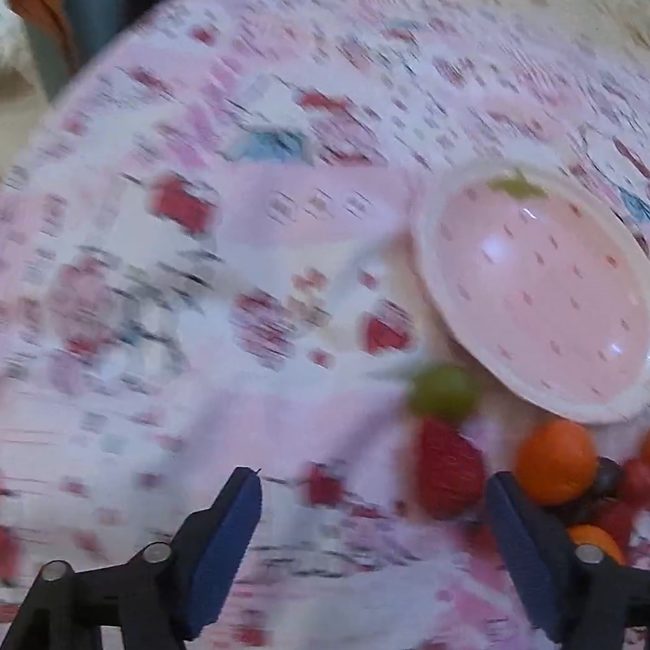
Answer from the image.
Q: Suppose the strawberry at 448,464 gets bumped leftward in the photo. Does that move it toward the centre?
A: yes
Q: To set a sponge in the opposite half of the image from the pink strawberry-shaped bowl at 538,280, should the robot put it in the right or left half?
A: left
